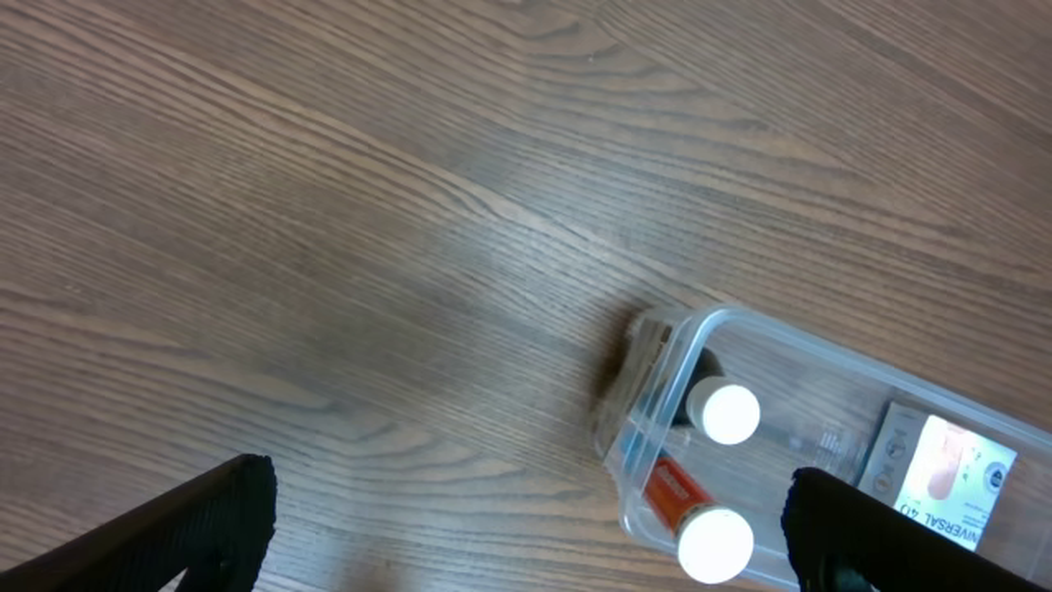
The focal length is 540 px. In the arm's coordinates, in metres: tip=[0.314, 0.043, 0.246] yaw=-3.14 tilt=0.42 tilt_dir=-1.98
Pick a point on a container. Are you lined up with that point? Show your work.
Container: at (830, 393)
Going straight down, the gripper lands at: (458, 320)
Error right in the picture ≈ 0.274 m
Error up in the picture ≈ -0.057 m
Picture right, in the arm's axes = (cos(yaw), sin(yaw)) = (cos(-3.14), sin(-3.14)) = (-1.000, -0.002)
Picture up, in the arm's axes = (-sin(yaw), cos(yaw)) = (0.002, -1.000)
Move = error right × picture right + error up × picture up = 0.274 × (-1.000, -0.002) + (-0.057) × (0.002, -1.000) = (-0.274, 0.056) m
Goal = tip + move = (0.314, 0.043) + (-0.274, 0.056) = (0.040, 0.099) m
Length of the move = √((-0.274)² + 0.056²) = 0.280 m
Lined up (within 0.02 m)? 0.280 ≥ 0.02, so no
